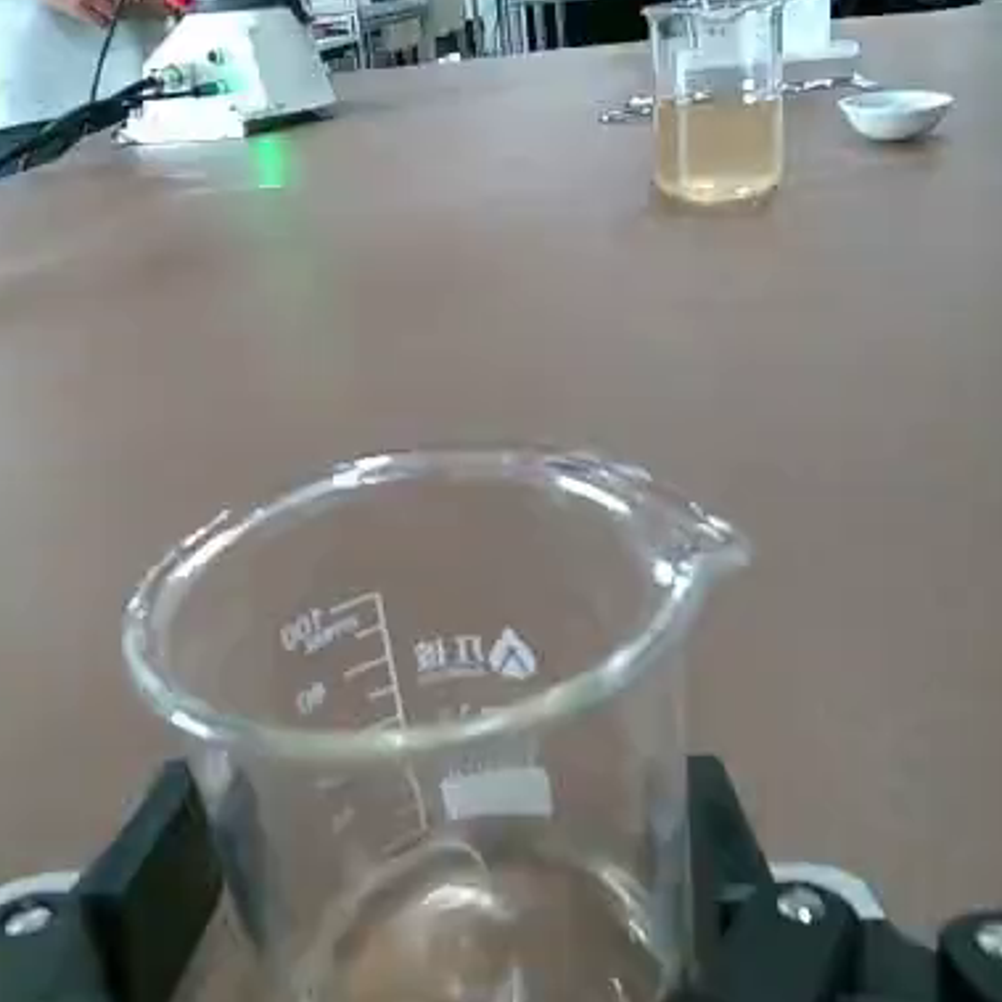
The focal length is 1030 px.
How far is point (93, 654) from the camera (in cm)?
22.4
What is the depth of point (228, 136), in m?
1.045
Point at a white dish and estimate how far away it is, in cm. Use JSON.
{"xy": [886, 115], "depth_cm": 63.3}
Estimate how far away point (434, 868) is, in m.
0.119
